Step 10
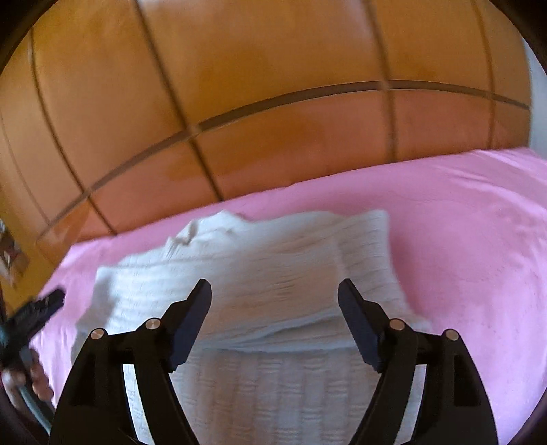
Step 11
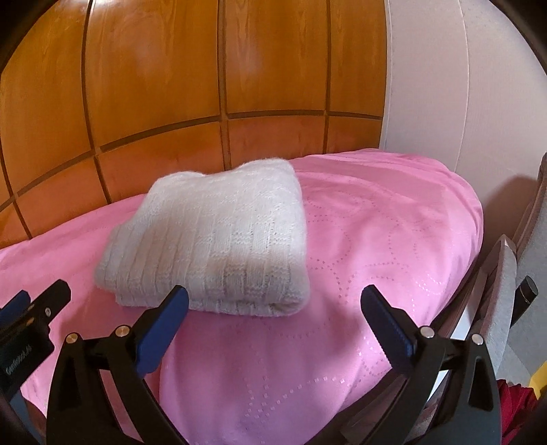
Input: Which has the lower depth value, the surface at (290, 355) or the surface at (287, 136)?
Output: the surface at (290, 355)
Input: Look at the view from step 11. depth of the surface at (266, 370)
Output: 5.6 in
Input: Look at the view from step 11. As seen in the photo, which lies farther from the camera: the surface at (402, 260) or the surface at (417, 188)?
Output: the surface at (417, 188)
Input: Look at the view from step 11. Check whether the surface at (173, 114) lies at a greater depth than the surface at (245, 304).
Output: yes
